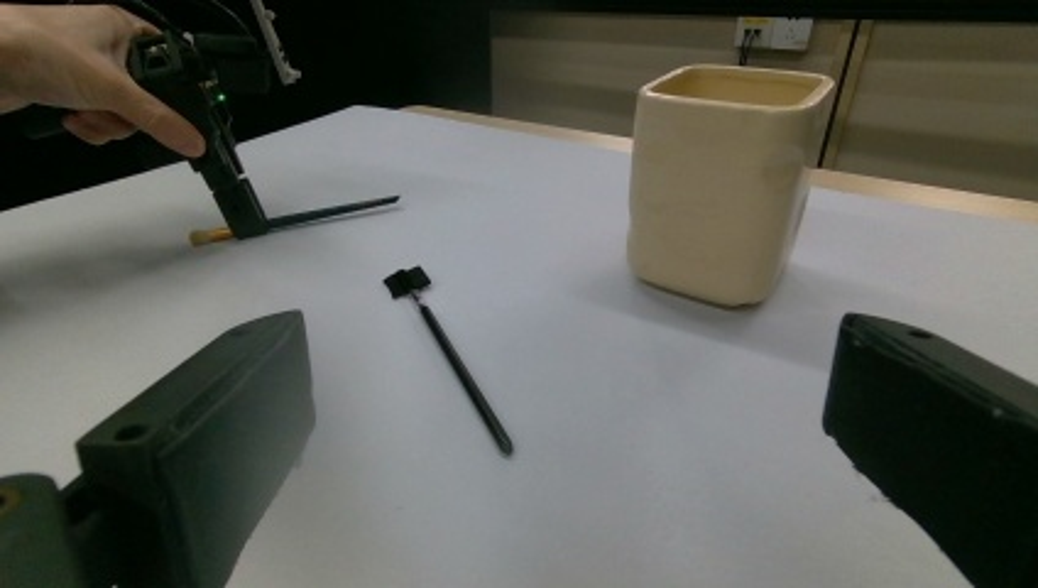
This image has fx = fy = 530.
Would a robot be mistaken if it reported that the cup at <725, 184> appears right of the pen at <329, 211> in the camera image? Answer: no
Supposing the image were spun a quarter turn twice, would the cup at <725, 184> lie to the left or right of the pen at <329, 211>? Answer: left
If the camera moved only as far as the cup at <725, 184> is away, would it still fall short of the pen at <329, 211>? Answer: yes
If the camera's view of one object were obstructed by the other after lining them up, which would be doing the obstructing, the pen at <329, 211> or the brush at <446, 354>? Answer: the brush
